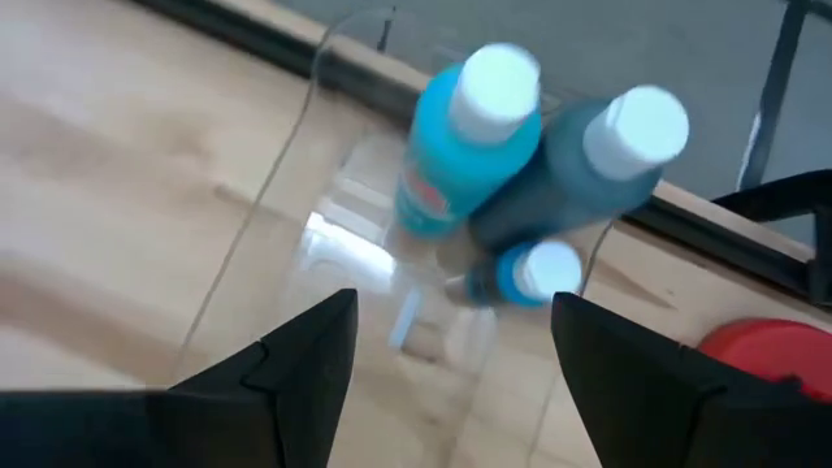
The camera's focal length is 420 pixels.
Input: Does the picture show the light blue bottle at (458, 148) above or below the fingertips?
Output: The light blue bottle at (458, 148) appears above the fingertips in the picture.
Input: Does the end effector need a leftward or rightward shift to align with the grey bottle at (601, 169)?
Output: Right, as far as I can tell.
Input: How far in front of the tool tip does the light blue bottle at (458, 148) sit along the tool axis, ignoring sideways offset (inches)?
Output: Looks like 2.5 in.
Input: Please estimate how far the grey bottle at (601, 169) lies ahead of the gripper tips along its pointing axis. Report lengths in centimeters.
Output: It's 6.1 cm.
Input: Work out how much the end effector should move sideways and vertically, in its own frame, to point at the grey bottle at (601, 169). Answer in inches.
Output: Shift 2.3 in right and 0.9 in up.
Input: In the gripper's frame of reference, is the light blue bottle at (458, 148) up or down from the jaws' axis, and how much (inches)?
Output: It's 1.2 in up.
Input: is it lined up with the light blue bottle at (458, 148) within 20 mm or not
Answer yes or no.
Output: no
